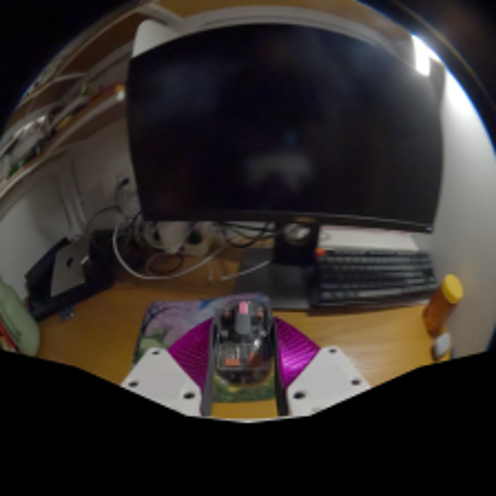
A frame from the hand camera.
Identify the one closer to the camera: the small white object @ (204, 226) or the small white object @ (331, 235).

Pretty sure it's the small white object @ (331, 235).

